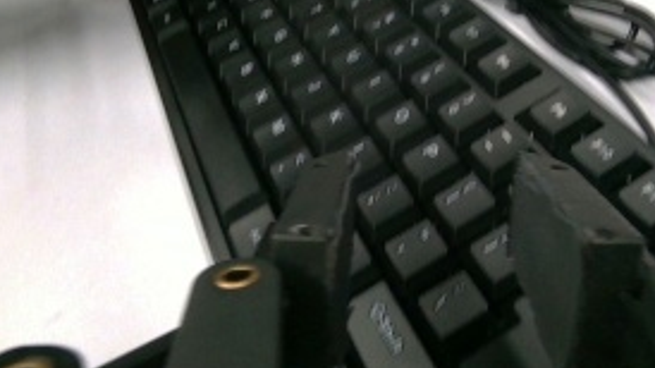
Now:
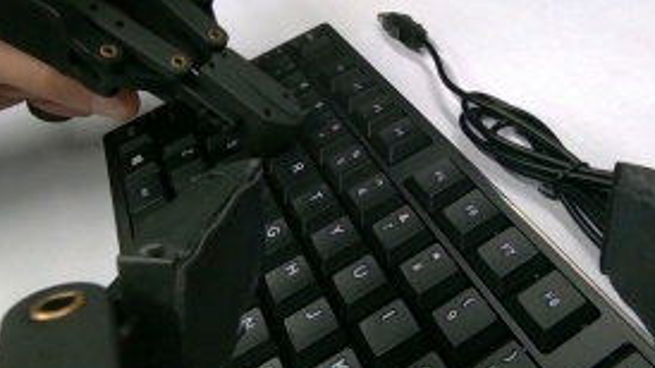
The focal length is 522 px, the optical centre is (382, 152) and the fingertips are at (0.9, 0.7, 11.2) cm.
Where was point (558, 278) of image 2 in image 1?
[510, 47]
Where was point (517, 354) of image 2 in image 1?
[472, 98]
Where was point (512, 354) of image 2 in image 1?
[467, 99]
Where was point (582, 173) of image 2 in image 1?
out of view
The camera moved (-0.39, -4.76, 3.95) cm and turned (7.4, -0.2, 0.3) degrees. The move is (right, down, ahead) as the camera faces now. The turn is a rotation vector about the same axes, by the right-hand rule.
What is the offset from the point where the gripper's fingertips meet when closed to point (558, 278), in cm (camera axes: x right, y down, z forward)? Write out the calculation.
Match in image 1: (510, 47)
Lens distortion: small
With the camera's turn undone = (510, 47) rotated by (-7.4, 0.2, -0.3) degrees = (509, 115)
Parallax in y = 115 - 278 = -163 px
Pixels from centre = 115 - 152 = -37 px
Depth = (focal length · move down - pixels from centre · move ahead) / parallax = (522 · (-4.76) - (-37) · 3.95) / (-163) = (-2484.72 - (-146.15)) / (-163) = -2338.57 / (-163) = 14.3 cm
Right of the camera = (x - centre x) · depth / focal length = (558 - 382) · 14.3 / 522 = 4.8 cm
Down from the camera = (y - centre y) · depth / focal length = (278 - 152) · 14.3 / 522 = 3.5 cm
Offset = (right, down, depth) - fingertips = (4.8, 3.5, 14.3) - (0.9, 0.7, 11.2) = (3.9, 2.8, 3.1) cm
Between the fingers? no
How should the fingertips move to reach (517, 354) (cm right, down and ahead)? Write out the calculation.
Match in image 1: (472, 98)
Lens distortion: small
With the camera's turn undone = (472, 98) rotated by (-7.4, 0.2, -0.3) degrees = (473, 165)
Parallax in y = 165 - 354 = -189 px
Pixels from centre = 165 - 152 = 13 px
Depth = (focal length · move down - pixels from centre · move ahead) / parallax = (522 · (-4.76) - 13 · 3.95) / (-189) = (-2484.72 - 51.35) / (-189) = -2536.07 / (-189) = 13.4 cm
Right of the camera = (x - centre x) · depth / focal length = (517 - 382) · 13.4 / 522 = 3.5 cm
Down from the camera = (y - centre y) · depth / focal length = (354 - 152) · 13.4 / 522 = 5.2 cm
Offset = (right, down, depth) - fingertips = (3.5, 5.2, 13.4) - (0.9, 0.7, 11.2) = (2.6, 4.5, 2.2) cm
Between the fingers? no
